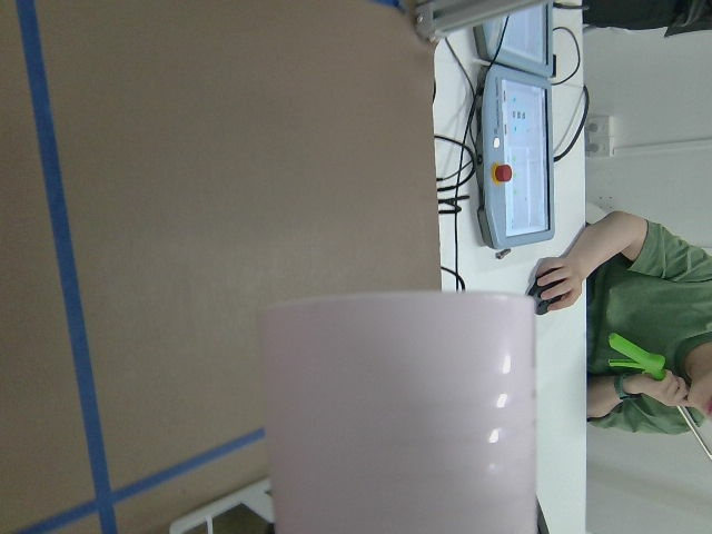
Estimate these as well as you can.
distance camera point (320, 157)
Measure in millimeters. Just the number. 475
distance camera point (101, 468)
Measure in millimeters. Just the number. 352
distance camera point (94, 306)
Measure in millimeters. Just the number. 343
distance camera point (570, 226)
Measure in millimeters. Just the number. 1112
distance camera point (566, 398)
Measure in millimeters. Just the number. 1149
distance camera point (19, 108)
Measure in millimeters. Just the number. 307
